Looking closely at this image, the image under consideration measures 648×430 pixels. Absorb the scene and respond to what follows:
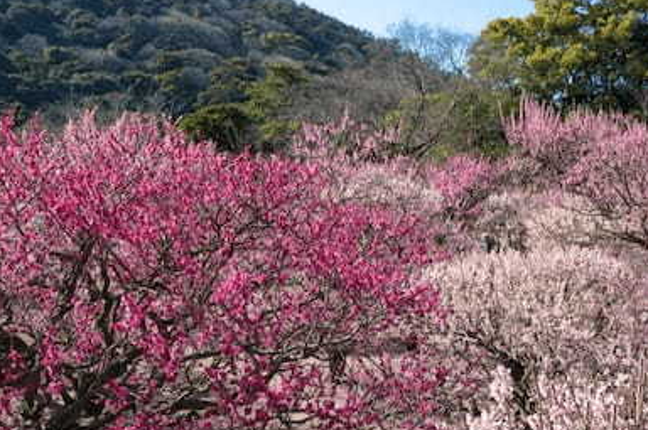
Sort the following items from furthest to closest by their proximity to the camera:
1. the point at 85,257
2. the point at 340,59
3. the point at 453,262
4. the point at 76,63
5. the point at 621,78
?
the point at 340,59 > the point at 76,63 > the point at 621,78 > the point at 453,262 > the point at 85,257

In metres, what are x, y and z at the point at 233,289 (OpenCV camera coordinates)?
(-0.53, 0.44, 3.78)

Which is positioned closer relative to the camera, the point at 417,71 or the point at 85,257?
the point at 85,257

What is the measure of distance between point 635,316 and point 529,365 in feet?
6.48

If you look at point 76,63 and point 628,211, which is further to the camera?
point 76,63

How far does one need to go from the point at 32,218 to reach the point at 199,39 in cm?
5146

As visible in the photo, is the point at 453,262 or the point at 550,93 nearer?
the point at 453,262

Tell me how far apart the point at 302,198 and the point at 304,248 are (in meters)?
0.84

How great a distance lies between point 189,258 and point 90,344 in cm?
87

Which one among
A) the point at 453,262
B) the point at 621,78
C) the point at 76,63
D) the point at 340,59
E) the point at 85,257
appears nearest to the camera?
the point at 85,257

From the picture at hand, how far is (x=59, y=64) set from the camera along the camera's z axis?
4341 centimetres

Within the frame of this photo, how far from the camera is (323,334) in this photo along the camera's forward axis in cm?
443

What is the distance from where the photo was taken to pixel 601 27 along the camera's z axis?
27082 millimetres

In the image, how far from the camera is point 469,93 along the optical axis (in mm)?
25002

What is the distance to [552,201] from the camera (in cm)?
1297

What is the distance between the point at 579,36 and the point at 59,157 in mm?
26890

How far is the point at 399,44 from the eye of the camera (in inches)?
1348

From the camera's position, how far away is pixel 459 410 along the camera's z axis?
236 inches

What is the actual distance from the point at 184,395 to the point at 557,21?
27.6 meters

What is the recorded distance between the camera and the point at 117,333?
14.8 feet

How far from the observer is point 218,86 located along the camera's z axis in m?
41.7

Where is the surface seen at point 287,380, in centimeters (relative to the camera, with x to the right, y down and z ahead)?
(-22, 101, 393)

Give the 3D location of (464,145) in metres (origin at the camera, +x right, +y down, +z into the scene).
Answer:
(5.28, -2.60, 23.46)
